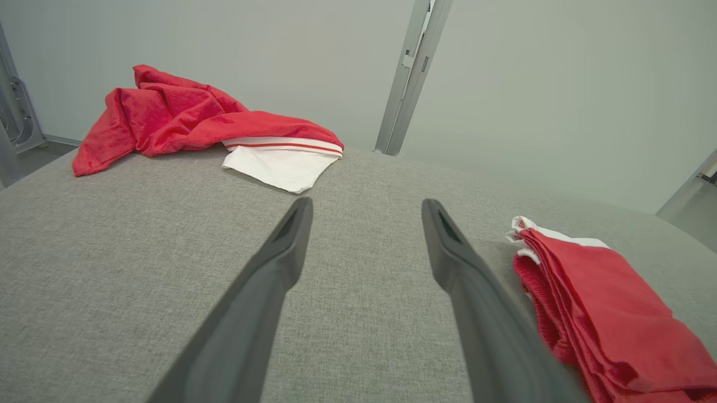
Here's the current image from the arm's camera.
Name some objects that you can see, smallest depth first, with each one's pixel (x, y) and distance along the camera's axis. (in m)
folded red cloth: [596, 314], 0.191 m
crumpled red cloth: [166, 113], 0.342 m

